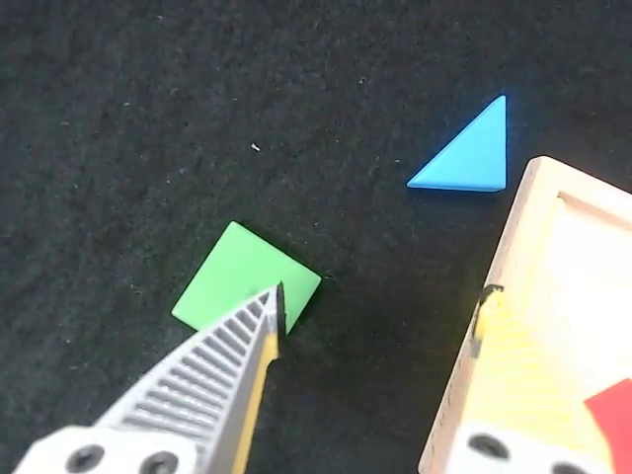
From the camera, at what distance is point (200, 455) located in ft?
0.25

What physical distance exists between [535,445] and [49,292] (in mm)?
141

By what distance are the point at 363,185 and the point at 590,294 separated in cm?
9.3

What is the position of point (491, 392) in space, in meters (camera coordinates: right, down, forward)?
(0.037, 0.032, 0.089)

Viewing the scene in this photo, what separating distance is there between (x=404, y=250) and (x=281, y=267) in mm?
46

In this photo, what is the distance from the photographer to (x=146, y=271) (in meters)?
0.15

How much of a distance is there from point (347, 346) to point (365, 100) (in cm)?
8.8

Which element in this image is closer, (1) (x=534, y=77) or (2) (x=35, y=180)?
(2) (x=35, y=180)

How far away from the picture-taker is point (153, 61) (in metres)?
0.16

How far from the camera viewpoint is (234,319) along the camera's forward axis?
0.372 ft

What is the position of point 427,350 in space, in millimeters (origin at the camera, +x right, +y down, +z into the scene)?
(43, 42, 160)

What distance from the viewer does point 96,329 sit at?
14.6 cm

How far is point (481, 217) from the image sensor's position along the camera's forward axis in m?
0.17

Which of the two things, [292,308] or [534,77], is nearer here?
[292,308]

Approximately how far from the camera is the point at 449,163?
15.9 centimetres

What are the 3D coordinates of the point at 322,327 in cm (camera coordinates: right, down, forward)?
(0.6, 3.3, 15.6)

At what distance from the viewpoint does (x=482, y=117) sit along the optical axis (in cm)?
16.1

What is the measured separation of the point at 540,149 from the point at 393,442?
0.395 ft

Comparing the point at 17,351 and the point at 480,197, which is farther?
the point at 480,197

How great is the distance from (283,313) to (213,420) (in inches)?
1.85

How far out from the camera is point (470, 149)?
0.16 meters
